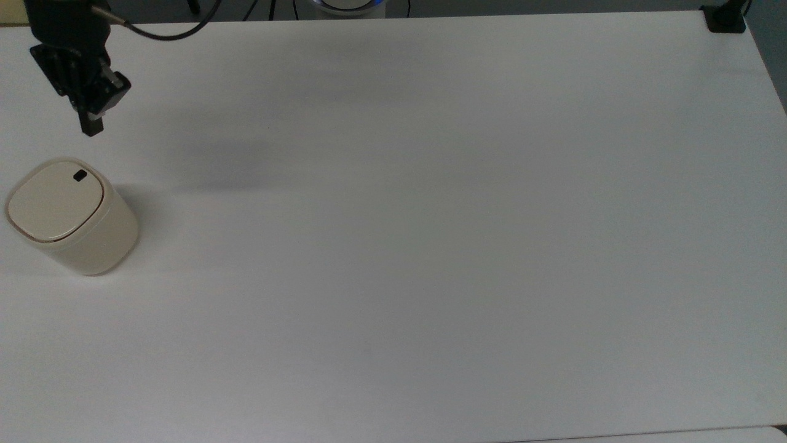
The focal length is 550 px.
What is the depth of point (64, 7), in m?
0.534
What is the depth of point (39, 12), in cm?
53.3
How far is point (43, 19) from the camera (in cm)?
53.7
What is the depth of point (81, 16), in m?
0.545
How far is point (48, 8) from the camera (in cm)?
52.9
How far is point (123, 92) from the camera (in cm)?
61.3
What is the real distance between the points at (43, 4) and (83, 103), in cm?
12.3
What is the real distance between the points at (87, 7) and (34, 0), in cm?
4.5
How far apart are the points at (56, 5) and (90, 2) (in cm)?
3.0
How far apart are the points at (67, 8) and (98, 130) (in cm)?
16.5
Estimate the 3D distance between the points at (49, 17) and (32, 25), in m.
0.028
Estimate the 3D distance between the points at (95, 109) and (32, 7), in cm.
12.1
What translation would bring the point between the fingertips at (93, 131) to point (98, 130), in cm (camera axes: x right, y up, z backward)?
1.2, -0.1, 1.1
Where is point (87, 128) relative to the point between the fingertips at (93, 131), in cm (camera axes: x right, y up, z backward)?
0.3, 0.0, 1.8
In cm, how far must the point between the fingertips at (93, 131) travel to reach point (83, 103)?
5.3
